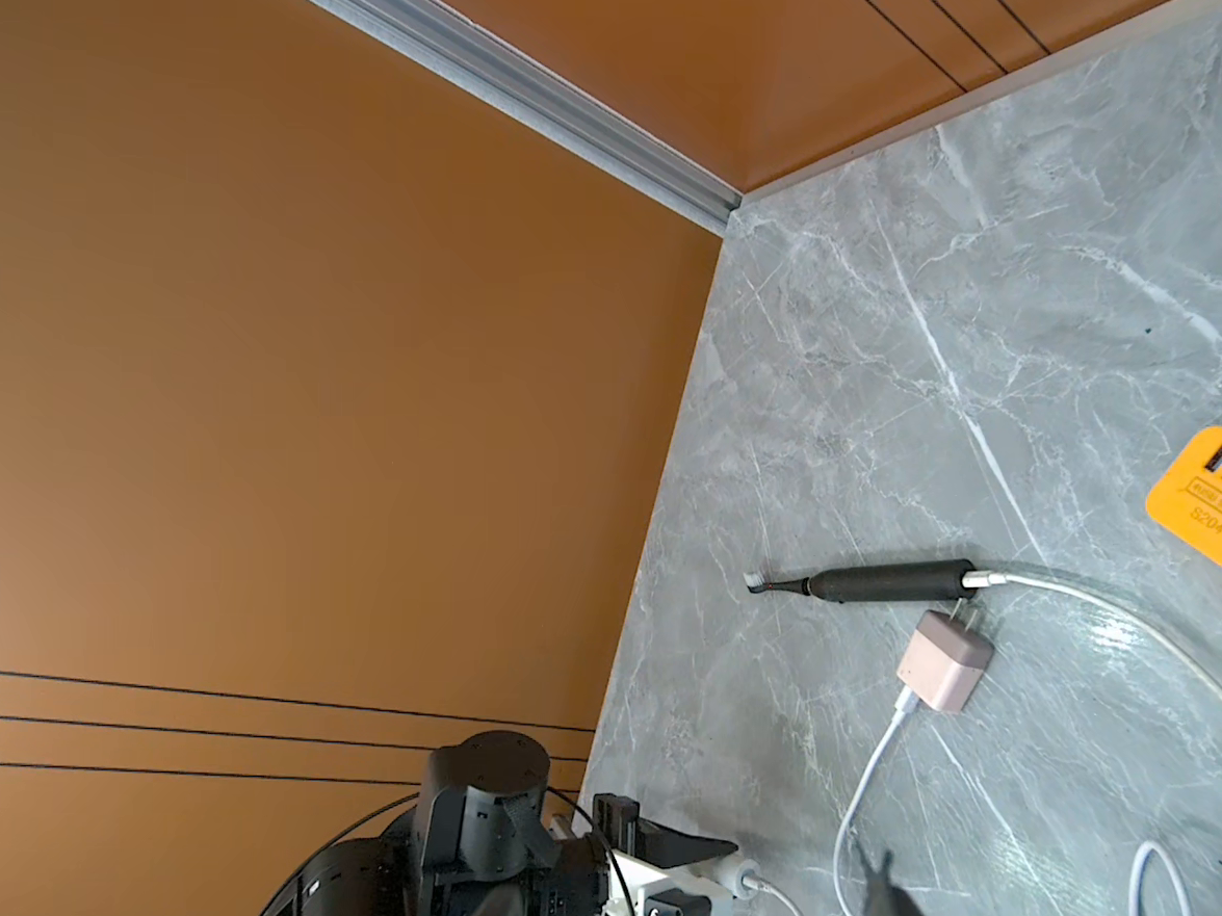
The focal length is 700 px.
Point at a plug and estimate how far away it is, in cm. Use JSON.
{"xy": [943, 663], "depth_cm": 42.1}
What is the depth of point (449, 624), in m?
0.764
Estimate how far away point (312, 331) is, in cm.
66.1
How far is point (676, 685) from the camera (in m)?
0.700
